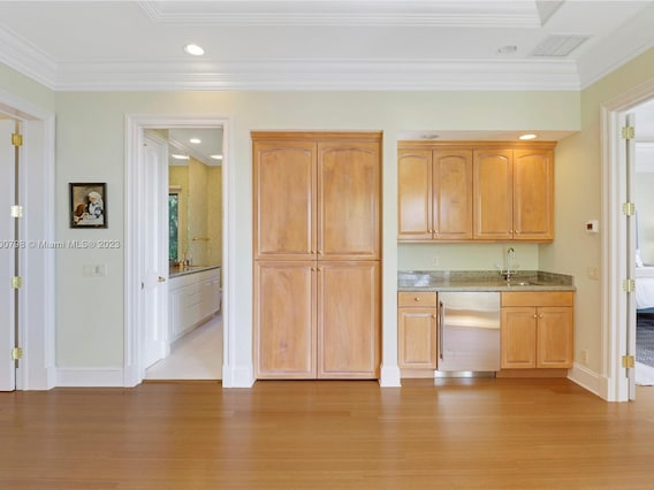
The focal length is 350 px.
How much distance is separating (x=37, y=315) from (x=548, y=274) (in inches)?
197

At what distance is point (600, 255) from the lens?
2946 mm

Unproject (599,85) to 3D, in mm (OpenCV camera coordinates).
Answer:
(2361, -1382, 2958)

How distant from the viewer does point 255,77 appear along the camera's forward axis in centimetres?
322

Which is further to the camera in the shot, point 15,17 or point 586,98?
point 586,98

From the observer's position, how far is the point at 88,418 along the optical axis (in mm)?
2759

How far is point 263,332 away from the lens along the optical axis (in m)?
3.36

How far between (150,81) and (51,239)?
1705 mm

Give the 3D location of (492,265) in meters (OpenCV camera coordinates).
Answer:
(1.88, 0.23, 3.92)

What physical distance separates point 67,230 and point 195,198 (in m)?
3.03

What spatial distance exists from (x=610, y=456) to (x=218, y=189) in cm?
653

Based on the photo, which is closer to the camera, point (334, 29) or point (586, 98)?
point (334, 29)

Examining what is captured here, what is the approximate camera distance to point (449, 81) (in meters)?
3.18

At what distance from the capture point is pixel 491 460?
2.12 meters

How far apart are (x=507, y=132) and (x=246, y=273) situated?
277 cm

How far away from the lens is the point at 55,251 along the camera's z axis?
131 inches

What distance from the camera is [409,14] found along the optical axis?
2.50 meters

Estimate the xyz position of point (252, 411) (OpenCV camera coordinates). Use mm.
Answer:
(-585, 1319, 2819)

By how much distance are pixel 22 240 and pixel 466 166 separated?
14.0ft

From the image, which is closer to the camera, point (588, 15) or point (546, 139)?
point (588, 15)

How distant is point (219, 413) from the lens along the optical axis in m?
2.79
